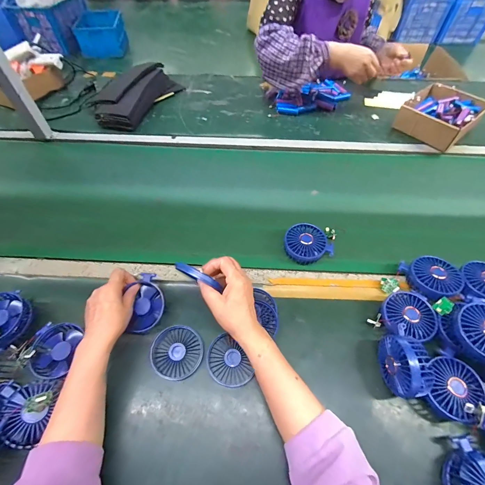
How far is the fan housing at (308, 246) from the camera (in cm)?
59.1
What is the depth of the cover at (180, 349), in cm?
49.4
